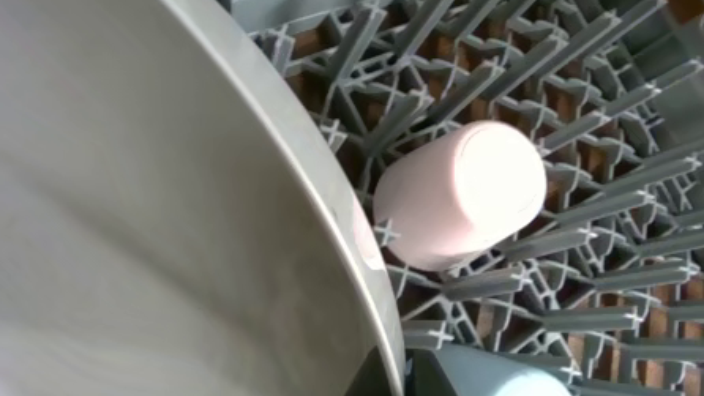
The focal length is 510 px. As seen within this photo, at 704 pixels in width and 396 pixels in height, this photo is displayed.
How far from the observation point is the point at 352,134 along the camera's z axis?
332mm

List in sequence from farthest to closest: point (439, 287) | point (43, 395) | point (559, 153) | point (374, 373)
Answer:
point (559, 153) → point (439, 287) → point (43, 395) → point (374, 373)

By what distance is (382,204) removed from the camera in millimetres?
299

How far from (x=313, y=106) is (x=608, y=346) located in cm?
26.3

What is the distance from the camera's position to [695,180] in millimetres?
408

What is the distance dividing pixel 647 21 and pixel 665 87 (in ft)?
0.221

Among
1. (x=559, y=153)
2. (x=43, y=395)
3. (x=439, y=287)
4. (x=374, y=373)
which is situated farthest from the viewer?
(x=559, y=153)

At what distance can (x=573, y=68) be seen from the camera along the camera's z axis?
40.3 centimetres

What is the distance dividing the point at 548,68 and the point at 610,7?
113 millimetres

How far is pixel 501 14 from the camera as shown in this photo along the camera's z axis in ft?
1.261

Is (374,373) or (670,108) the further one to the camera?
(670,108)

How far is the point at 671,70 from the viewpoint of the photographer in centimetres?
36.7

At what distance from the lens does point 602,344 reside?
334 millimetres

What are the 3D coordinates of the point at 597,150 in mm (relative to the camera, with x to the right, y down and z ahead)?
(196, -38, 391)

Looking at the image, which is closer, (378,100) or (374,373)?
(374,373)

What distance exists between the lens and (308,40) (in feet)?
1.134

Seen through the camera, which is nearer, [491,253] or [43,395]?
[43,395]

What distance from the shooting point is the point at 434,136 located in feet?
1.139

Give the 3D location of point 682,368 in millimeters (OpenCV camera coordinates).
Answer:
(244, 127, 358)

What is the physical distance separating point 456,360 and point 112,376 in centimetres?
16.0

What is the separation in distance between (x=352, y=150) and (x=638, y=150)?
0.251 metres

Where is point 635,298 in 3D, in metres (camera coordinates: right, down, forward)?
(0.207, 0.074, 0.357)

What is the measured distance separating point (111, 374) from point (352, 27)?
0.772 ft
